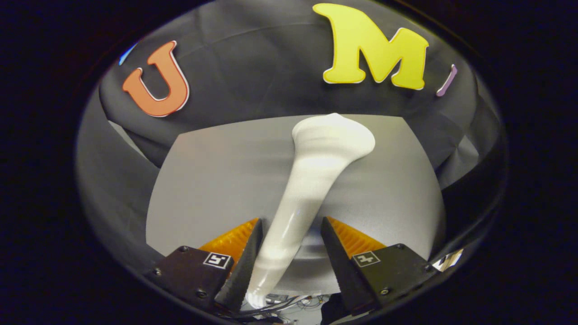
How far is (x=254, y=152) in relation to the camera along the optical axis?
0.178 m

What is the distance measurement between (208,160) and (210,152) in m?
0.015

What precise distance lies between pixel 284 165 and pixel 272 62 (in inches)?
11.65

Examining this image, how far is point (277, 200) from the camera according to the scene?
0.141m

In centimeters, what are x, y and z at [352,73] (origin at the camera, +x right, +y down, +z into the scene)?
(14.6, -25.5, 26.4)

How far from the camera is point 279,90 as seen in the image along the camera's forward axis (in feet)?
1.092

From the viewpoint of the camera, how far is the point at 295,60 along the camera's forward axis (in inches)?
9.95

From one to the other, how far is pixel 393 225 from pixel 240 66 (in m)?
0.443

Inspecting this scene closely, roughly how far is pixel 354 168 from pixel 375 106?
333mm

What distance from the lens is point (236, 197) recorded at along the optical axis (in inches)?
5.65

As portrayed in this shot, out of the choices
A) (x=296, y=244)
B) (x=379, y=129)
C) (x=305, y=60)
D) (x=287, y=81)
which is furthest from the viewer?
(x=287, y=81)

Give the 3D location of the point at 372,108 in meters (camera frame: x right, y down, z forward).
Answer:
(0.238, -0.193, 0.359)

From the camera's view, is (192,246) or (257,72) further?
(257,72)

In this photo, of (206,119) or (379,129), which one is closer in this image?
(379,129)

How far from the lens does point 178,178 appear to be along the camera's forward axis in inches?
6.26

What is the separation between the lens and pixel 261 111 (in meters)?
0.386

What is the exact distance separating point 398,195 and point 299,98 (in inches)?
13.54

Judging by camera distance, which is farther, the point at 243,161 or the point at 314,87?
the point at 314,87

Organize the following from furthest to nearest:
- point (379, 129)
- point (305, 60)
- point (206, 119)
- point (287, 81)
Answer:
point (206, 119) > point (287, 81) > point (305, 60) > point (379, 129)

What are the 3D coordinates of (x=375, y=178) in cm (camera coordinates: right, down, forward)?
(9.5, 1.8, 14.8)

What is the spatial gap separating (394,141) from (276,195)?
0.617 ft

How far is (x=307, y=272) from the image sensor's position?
0.098 m

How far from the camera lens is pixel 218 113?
38.0 centimetres
